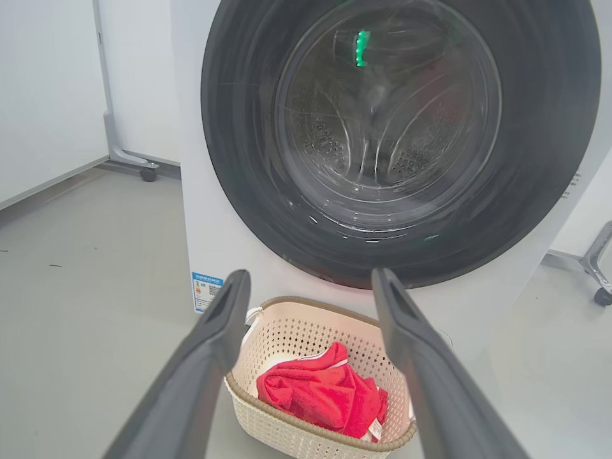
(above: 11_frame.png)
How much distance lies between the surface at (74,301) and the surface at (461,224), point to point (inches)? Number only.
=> 25.8
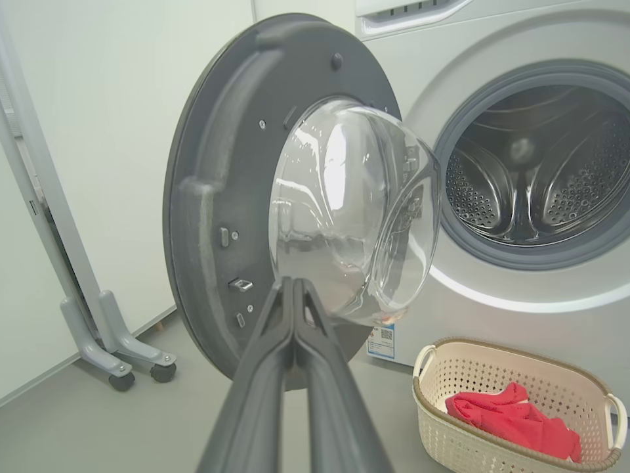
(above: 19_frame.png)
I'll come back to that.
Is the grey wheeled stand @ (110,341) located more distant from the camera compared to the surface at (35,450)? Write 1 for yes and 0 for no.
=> 1
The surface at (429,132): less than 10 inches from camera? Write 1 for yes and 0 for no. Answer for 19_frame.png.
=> 0
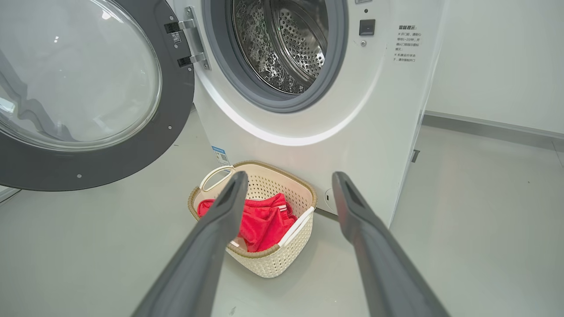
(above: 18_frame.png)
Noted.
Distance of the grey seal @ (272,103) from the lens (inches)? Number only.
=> 20.3
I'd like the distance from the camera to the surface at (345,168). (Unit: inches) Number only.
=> 19.1
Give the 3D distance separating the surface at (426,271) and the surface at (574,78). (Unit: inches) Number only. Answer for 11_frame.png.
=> 10.7
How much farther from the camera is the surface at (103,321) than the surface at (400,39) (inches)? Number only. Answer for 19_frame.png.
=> 7.5
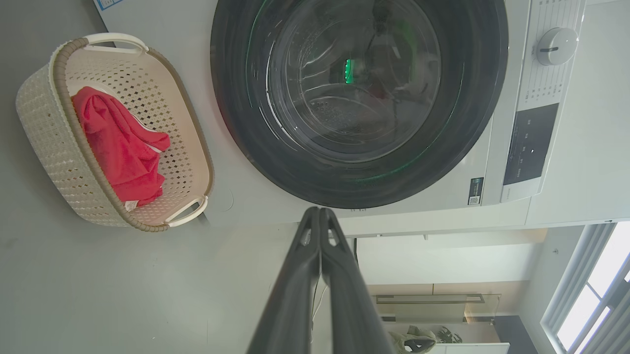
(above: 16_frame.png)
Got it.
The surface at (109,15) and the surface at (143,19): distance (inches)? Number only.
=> 2.3
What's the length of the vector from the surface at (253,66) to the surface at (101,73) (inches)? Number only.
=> 10.0
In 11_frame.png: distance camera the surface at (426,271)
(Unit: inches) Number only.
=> 17.5
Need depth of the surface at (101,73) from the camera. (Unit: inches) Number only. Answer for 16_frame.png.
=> 15.2
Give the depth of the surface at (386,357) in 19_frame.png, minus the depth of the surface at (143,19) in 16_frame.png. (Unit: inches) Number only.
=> 13.2
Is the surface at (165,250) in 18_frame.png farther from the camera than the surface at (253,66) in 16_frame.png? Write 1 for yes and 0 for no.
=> 1
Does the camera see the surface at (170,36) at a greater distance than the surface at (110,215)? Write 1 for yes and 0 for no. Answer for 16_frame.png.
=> 1
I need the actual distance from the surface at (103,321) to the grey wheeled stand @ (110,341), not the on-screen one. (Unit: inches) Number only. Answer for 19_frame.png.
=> 2.0
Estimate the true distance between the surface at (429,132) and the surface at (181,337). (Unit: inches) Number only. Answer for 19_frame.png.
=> 28.7
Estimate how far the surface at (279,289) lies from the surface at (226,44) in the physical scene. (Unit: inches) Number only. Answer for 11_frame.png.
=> 15.5
